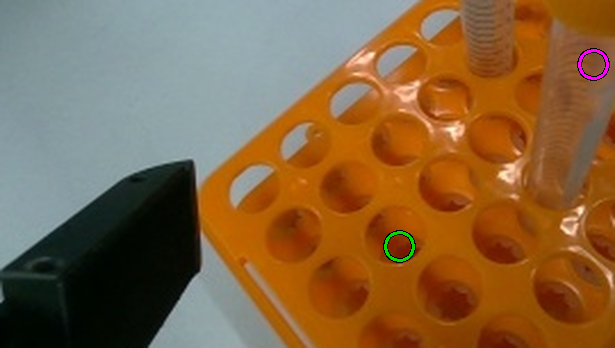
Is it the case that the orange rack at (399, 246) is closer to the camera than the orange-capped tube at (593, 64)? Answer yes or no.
no
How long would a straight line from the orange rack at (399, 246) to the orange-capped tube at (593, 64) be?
around 3.2 in
